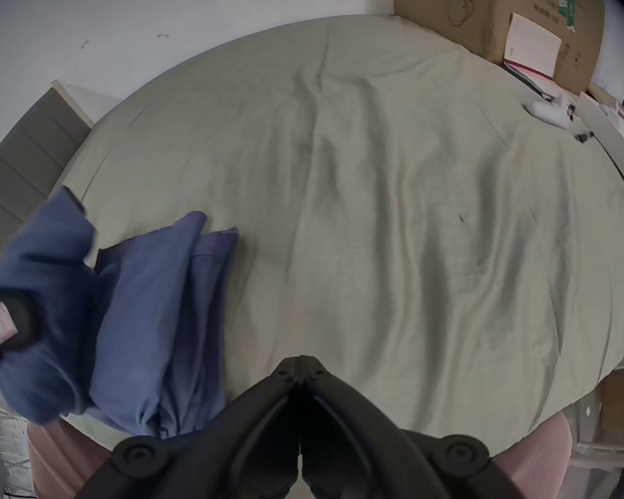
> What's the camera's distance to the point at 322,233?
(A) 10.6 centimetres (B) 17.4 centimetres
B
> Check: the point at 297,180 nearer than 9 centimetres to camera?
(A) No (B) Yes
A
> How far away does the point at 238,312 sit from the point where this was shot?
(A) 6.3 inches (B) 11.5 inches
A
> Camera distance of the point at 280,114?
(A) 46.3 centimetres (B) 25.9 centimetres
B
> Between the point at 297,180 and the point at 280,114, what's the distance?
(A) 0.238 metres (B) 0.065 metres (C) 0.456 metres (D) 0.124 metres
D
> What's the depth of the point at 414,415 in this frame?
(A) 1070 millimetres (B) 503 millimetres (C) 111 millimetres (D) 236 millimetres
C
